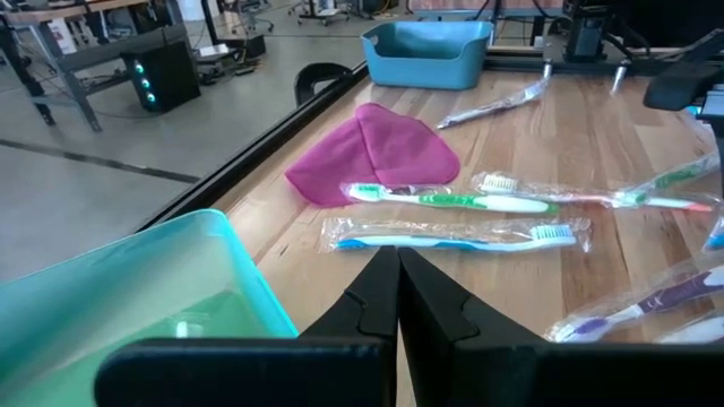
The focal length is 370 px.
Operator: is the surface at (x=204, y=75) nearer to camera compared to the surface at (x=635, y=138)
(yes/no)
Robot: No.
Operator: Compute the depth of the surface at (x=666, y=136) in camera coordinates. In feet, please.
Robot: 1.4 ft.
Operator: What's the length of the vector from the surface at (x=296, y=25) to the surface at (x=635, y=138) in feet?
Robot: 20.2 ft.
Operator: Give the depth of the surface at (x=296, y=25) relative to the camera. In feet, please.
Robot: 18.9 ft.
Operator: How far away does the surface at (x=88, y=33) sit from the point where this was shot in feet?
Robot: 10.4 ft.
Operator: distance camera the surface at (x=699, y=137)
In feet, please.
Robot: 1.3 ft.
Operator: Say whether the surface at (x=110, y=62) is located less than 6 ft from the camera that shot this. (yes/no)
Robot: No.
